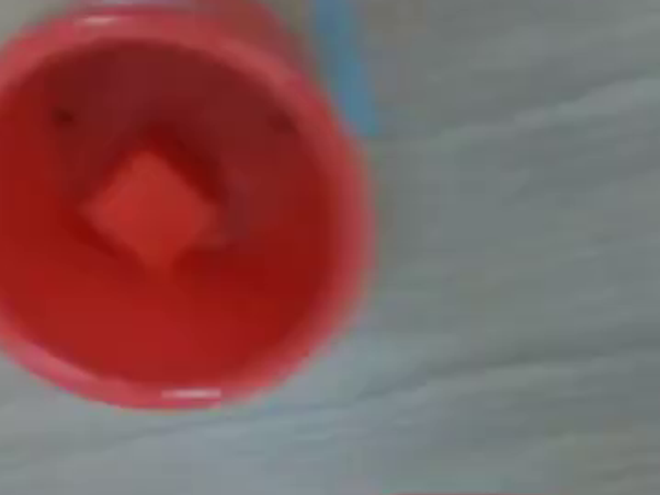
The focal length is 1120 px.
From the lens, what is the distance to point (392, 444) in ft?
1.183

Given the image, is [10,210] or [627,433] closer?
[10,210]

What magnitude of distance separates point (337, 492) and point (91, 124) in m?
0.147

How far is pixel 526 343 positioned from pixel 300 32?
0.118 metres

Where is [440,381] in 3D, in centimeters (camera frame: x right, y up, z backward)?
(3.3, -4.1, -35.0)

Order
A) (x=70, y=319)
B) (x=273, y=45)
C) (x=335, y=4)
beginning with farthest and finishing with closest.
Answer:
(x=335, y=4) > (x=70, y=319) > (x=273, y=45)

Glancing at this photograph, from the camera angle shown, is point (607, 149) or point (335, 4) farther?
point (607, 149)

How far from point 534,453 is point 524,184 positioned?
9.3 centimetres

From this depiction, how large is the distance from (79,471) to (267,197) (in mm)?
119

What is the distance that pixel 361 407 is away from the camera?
1.160ft

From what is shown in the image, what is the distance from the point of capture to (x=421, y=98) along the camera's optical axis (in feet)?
1.004

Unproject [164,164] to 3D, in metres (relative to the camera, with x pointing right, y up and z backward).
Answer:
(-0.044, 0.022, -0.295)

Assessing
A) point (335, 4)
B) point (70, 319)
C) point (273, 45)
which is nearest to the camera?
point (273, 45)

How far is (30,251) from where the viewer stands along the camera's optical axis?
278 mm

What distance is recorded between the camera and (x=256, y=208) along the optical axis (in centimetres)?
31.1

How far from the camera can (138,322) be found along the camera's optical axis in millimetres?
281

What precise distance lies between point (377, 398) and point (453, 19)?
0.400ft

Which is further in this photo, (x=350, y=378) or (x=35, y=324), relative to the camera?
(x=350, y=378)

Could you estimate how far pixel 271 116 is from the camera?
30.2 centimetres

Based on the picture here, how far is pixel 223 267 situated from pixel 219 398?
0.165 feet

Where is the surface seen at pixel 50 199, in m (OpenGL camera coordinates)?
(-0.075, 0.013, -0.298)

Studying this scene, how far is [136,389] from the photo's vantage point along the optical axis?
0.259 meters

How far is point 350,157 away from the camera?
0.236 m
